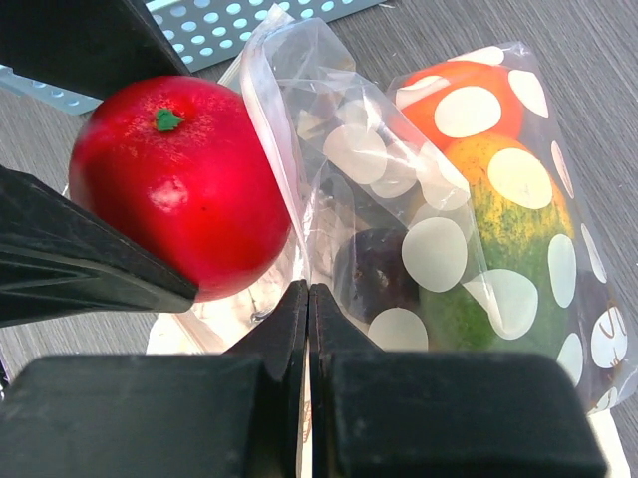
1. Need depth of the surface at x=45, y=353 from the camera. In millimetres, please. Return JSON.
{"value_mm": 288}
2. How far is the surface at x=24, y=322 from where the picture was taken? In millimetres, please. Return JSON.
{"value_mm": 111}
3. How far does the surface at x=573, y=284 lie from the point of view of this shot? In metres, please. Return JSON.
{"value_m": 0.155}
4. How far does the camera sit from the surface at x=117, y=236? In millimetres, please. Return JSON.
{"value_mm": 100}
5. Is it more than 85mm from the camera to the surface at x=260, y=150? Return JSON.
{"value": true}
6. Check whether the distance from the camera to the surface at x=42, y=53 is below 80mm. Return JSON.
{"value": false}
